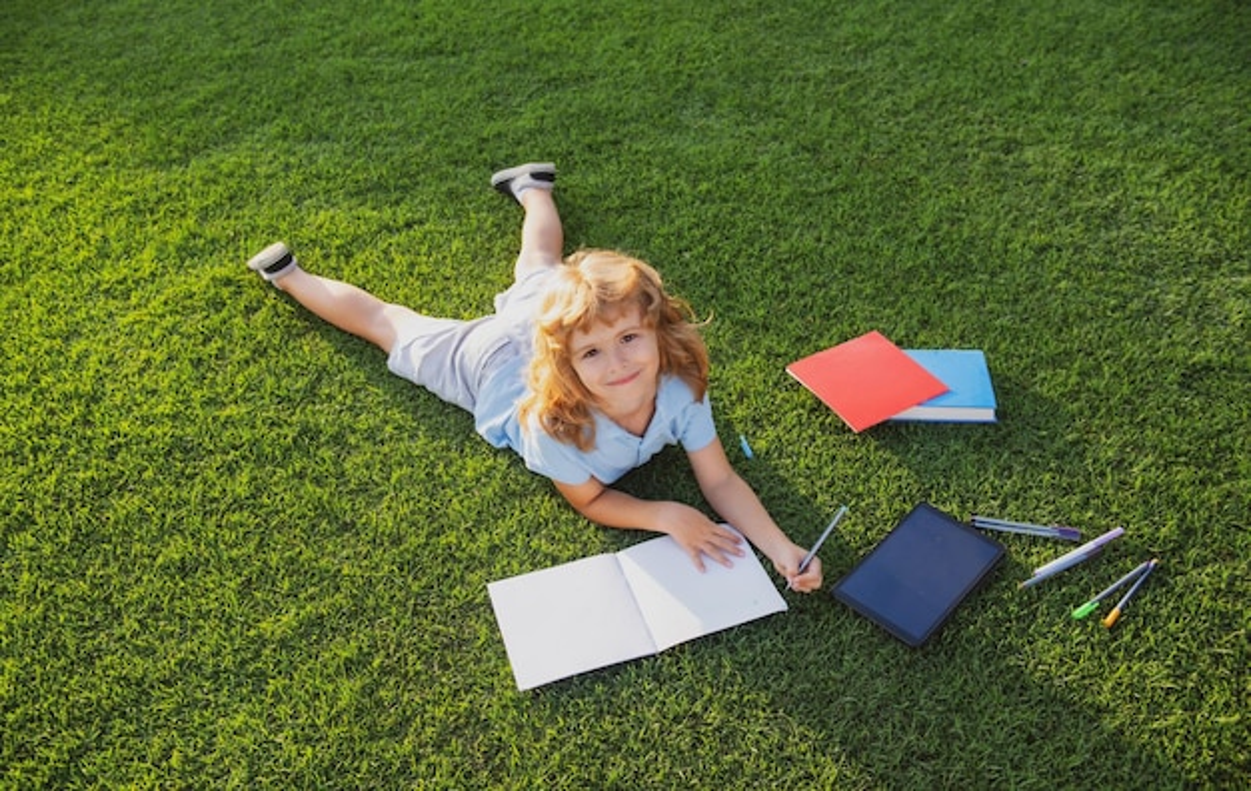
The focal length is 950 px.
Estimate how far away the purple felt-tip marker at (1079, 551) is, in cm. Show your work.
Edge pixels: (1035, 576), (1124, 529)
True size across the view ≈ 25.3 cm
Apparent size = sqrt((1124 - 1035)^2 + (576 - 529)^2) = 101 px
Depth = focal length * true size / apparent size = 950 * 25.3 / 101 = 238.0 cm
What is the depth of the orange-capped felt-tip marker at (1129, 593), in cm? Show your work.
Edge pixels: (1155, 559), (1105, 627)
True size across the view ≈ 20.4 cm
Apparent size = sqrt((1155 - 1105)^2 + (627 - 559)^2) = 84 px
Depth = focal length * true size / apparent size = 950 * 20.4 / 84 = 230.7 cm
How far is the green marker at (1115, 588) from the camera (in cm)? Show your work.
Edge pixels: (1072, 619), (1155, 561)
True size across the view ≈ 24.6 cm
Apparent size = sqrt((1155 - 1072)^2 + (619 - 561)^2) = 101 px
Depth = focal length * true size / apparent size = 950 * 24.6 / 101 = 231.4 cm
